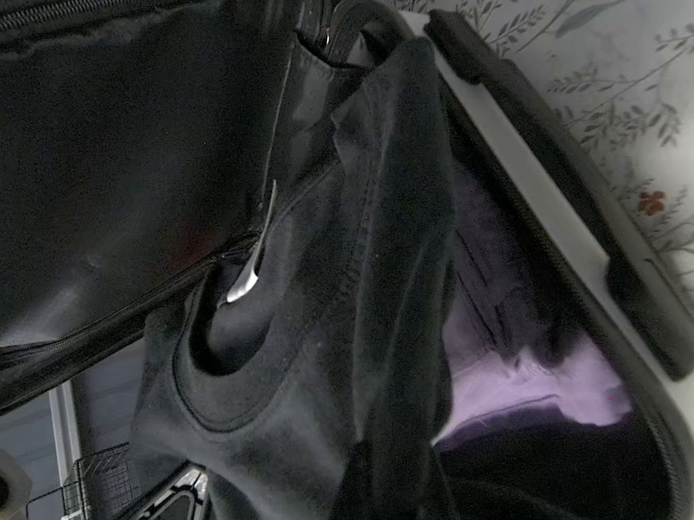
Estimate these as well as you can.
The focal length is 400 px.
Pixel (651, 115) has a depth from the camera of 0.198 meters.
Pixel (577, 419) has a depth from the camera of 0.214 meters.
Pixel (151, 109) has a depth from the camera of 0.269 meters.
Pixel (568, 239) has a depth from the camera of 0.168 meters.
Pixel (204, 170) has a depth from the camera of 0.353 meters.
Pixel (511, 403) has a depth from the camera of 0.273 meters.
